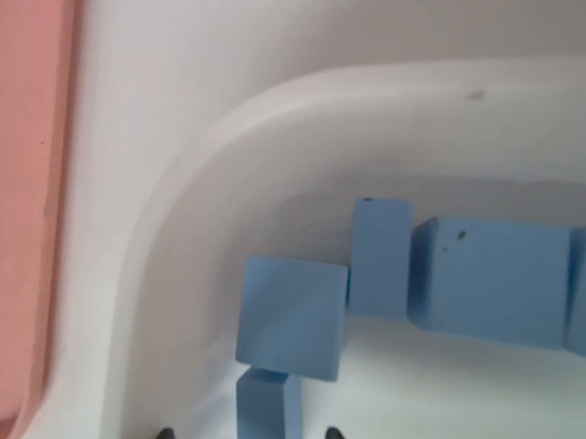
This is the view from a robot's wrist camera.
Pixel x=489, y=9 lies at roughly 5.4 in from the camera.
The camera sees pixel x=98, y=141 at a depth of 6.0 in.
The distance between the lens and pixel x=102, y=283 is 5.8 in.
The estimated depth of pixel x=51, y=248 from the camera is 5.8 in.
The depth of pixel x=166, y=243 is 3.2 in.
